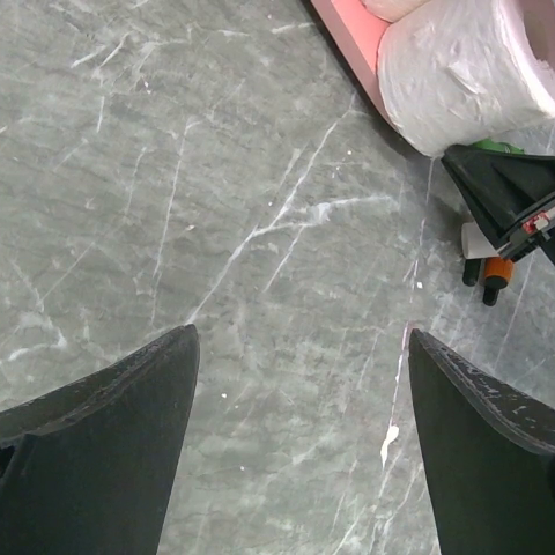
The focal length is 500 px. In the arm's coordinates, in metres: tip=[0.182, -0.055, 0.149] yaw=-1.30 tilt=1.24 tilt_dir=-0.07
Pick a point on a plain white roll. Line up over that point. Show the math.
Plain white roll: pixel (473, 52)
Going straight down, the gripper lands at: (113, 356)
Gap right in the picture ≈ 0.164 m
Gap up in the picture ≈ 0.198 m
Picture right, in the arm's axes = (cos(yaw), sin(yaw)) = (cos(-1.30), sin(-1.30)) = (0.267, -0.964)
Picture up, in the arm's axes = (-sin(yaw), cos(yaw)) = (0.964, 0.267)
Move = gap right * picture right + gap up * picture up = 0.164 * (0.267, -0.964) + 0.198 * (0.964, 0.267) = (0.235, -0.105) m
Goal = tip + move = (0.182, -0.055) + (0.235, -0.105) = (0.417, -0.160) m
Distance to move = sqrt(0.235^2 + (-0.105)^2) = 0.257 m
Lined up before moving (within 0.02 m)? 0.257 >= 0.02, so no
